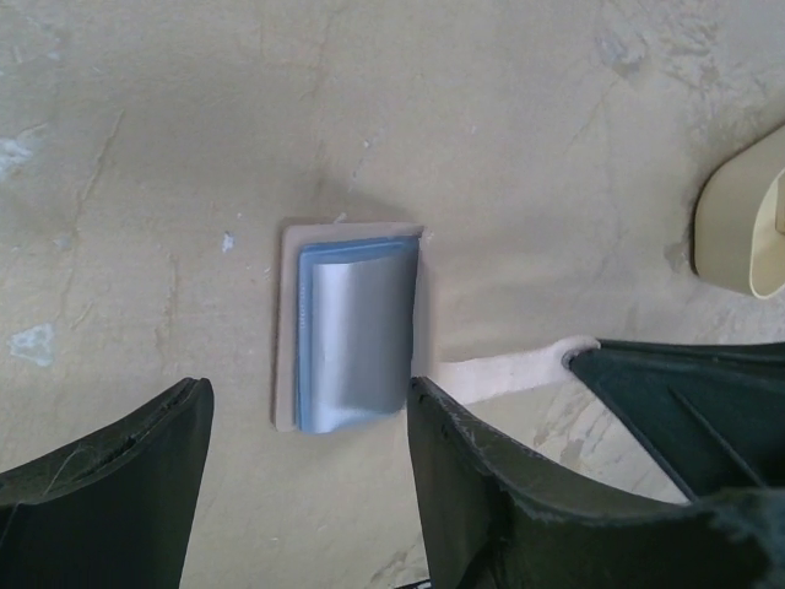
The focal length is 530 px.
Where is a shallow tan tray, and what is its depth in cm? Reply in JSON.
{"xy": [745, 270], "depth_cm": 36.0}
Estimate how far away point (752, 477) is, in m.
0.197
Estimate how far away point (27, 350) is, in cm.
20.1
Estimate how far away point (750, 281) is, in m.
0.363
